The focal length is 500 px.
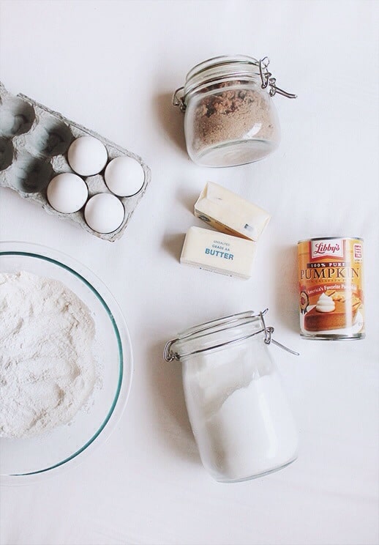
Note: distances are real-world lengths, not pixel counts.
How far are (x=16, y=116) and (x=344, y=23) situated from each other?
0.55 m

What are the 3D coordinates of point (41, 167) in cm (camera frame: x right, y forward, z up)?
(-23, 76, 16)

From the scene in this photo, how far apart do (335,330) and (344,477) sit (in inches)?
10.3

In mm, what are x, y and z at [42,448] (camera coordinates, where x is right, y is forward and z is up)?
(-217, 735, -261)

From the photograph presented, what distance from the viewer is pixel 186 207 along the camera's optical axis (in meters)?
0.79

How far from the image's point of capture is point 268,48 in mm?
809

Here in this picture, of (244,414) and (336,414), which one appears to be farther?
(336,414)

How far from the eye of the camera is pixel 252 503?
0.79m

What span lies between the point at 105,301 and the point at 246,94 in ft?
1.20

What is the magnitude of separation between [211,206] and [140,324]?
214mm

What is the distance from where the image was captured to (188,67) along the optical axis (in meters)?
0.80

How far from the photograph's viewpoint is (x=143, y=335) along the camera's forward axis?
778 mm

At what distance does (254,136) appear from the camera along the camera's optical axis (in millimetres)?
711

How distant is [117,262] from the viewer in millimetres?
780

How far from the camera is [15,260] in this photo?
0.73 metres

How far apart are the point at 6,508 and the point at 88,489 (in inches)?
5.0

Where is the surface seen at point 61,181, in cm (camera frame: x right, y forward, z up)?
(-18, 70, 13)

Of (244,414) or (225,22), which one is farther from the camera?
(225,22)

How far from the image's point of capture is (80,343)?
72cm

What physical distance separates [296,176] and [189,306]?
0.90 ft
